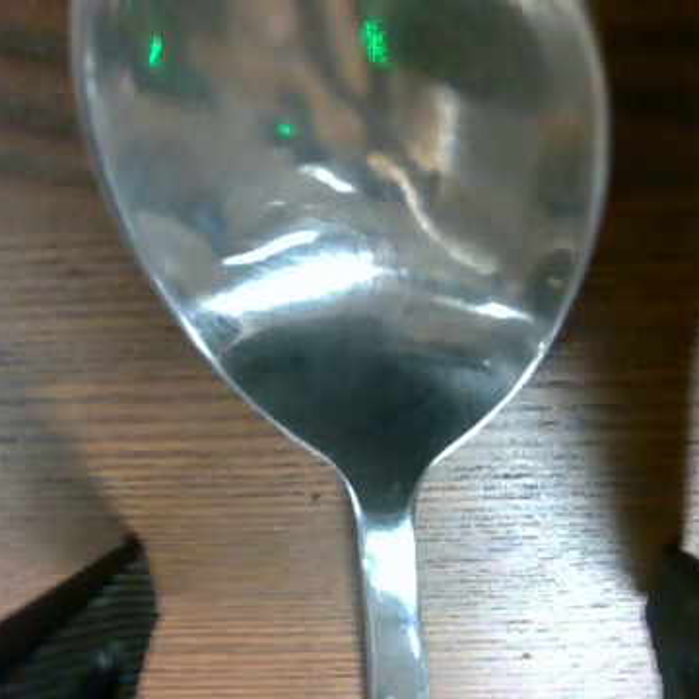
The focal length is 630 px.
**Looking at the image, how far left or right of the fingertips is the silver utensil?**
0.4 cm left.

**In this wrist-cam shot, should you move up or down to point straight at the silver utensil?
(A) down (B) up**
B

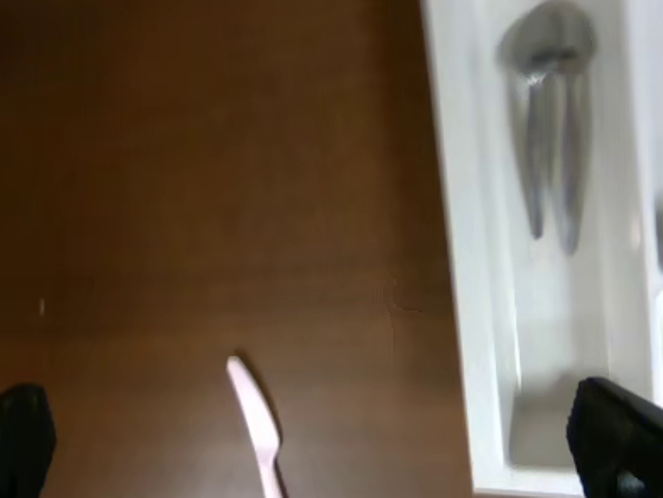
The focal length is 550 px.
**Looking at the image, how far left or right of the fingertips is the white plastic utensil?
(A) 4.7 cm right (B) 4.7 cm left**
B

